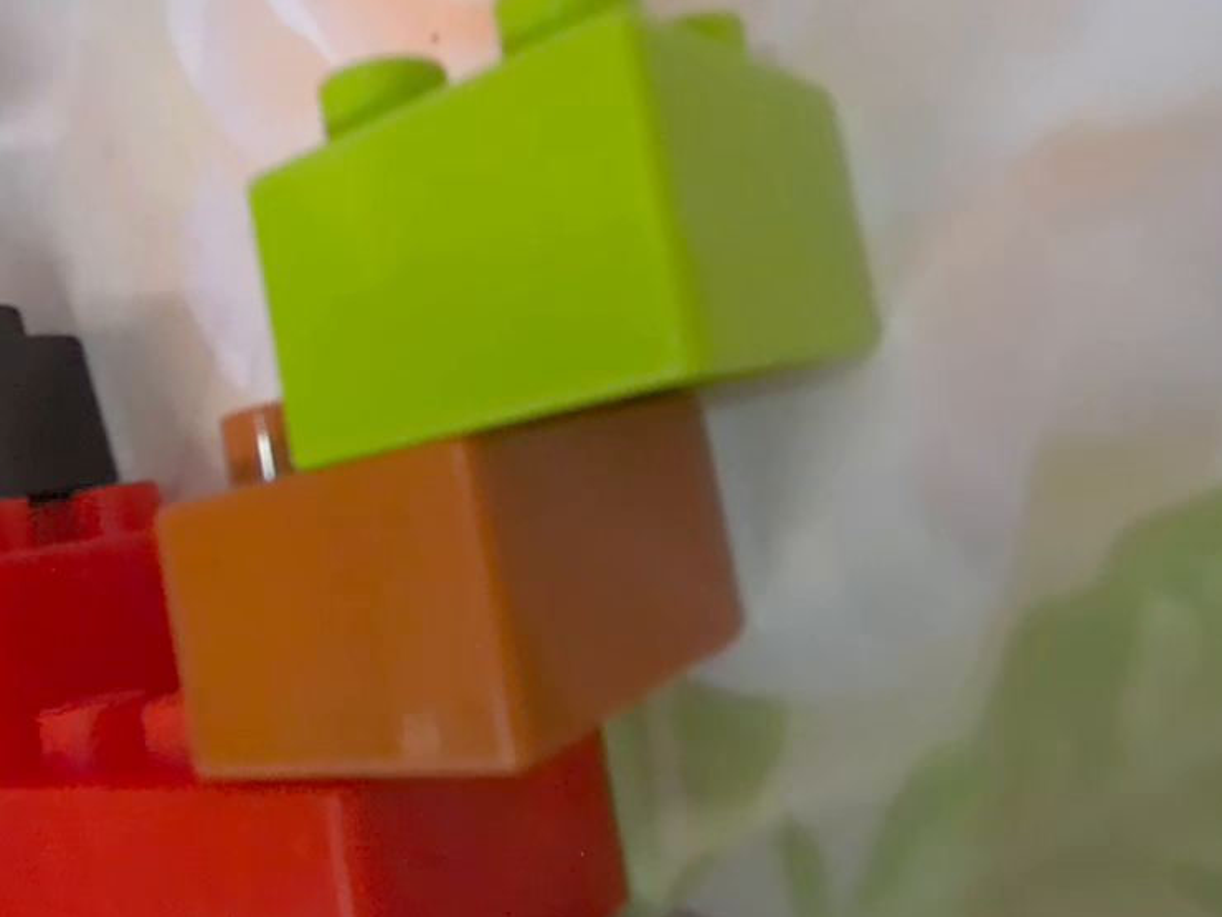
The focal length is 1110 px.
How long would the orange-brown brick at pixel 433,603 be if I held it up to a ruler? Tell me briefly.
4.6 cm.
Distance of the orange-brown brick at pixel 433,603 from the lens? Tell me briefly.
It's roughly 7.8 cm from the lens.
